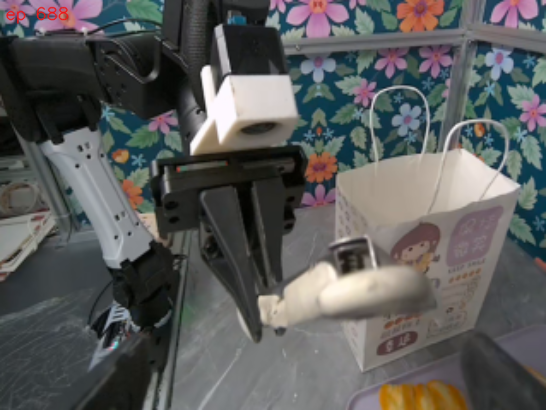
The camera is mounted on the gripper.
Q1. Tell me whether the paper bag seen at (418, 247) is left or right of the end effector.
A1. Confirmed: right.

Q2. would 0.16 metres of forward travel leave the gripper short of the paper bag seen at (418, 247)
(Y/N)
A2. Y.

